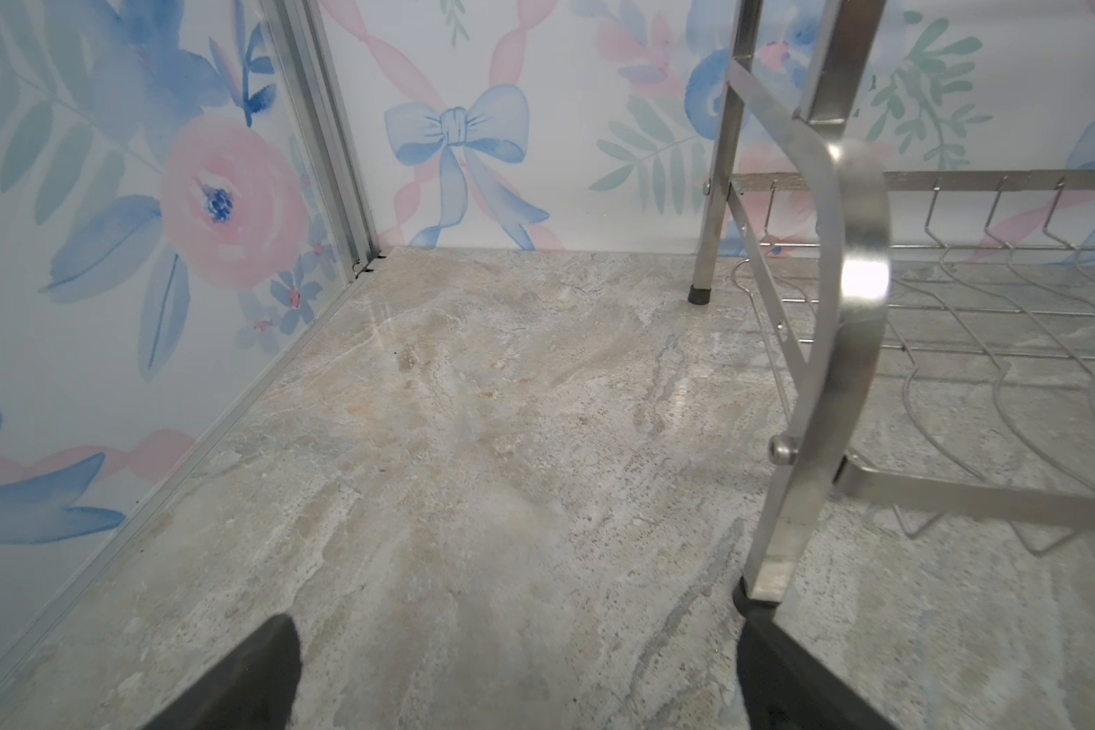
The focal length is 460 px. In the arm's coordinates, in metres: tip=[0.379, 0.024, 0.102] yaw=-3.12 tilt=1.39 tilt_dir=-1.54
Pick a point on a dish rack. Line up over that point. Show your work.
Dish rack: pixel (1001, 361)
Going straight down, the gripper lands: below the image
Gap right in the image ≈ 0.296 m
Gap up in the image ≈ 0.183 m
Image right, in the arm's axes = (cos(yaw), sin(yaw)) = (cos(-3.12), sin(-3.12)) = (-1.000, -0.022)
Image up, in the arm's axes = (-sin(yaw), cos(yaw)) = (0.022, -1.000)
Move = gap right · image right + gap up · image up = 0.296 · (-1.000, -0.022) + 0.183 · (0.022, -1.000) = (-0.292, -0.190) m
New position = tip + move = (0.379, 0.024) + (-0.292, -0.190) = (0.087, -0.166) m
Distance to move = √((-0.292)² + (-0.190)²) = 0.348 m
Lined up before moving (within 0.02 m)? 0.348 ≥ 0.02, so no
